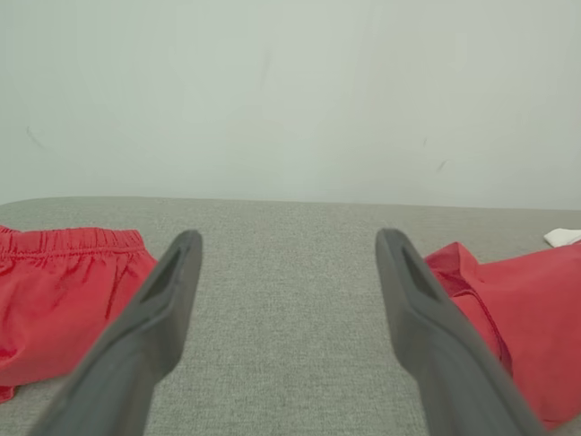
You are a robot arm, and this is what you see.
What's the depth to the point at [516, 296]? It's about 25.9 cm away.
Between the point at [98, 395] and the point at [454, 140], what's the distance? I get 64.7 cm.
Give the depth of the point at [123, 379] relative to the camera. That's 6.9 cm.
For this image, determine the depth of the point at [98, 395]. Depth: 6.5 cm.
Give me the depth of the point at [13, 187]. The depth is 62.3 cm.
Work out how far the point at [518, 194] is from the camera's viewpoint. About 67.5 cm from the camera.
